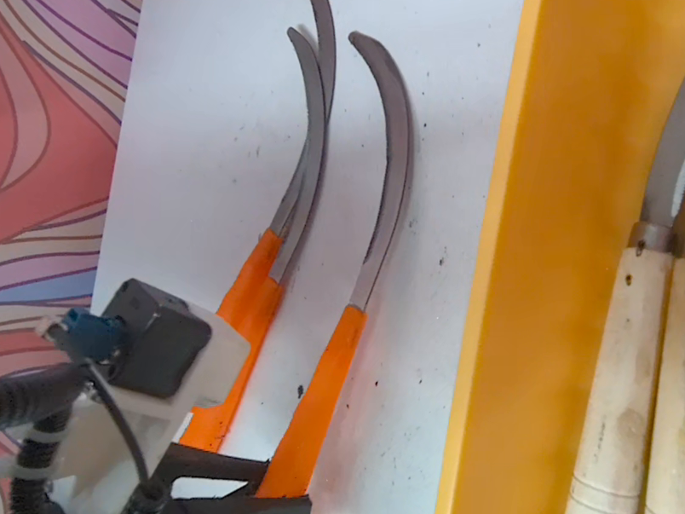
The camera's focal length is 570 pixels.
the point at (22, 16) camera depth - 68.2 centimeters
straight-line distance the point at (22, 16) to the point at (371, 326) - 54.5 centimeters
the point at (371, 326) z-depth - 33.0 centimeters
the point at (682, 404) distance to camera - 16.1 centimeters
